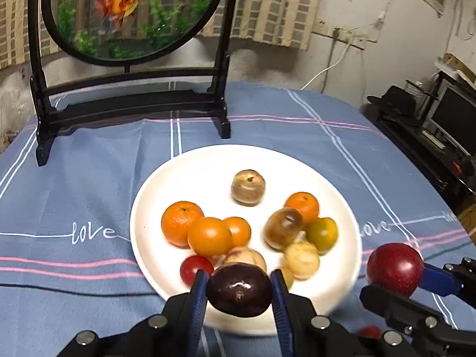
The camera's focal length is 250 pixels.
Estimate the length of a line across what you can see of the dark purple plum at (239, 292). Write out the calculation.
Physical size ≈ 2.5 cm
Edge pixels: (233, 316), (247, 263)
Size in the image = √((247 − 233)² + (316 − 263)²) = 55 px
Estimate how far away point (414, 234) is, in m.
0.309
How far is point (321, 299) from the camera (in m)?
0.220
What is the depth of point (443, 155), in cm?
80.6
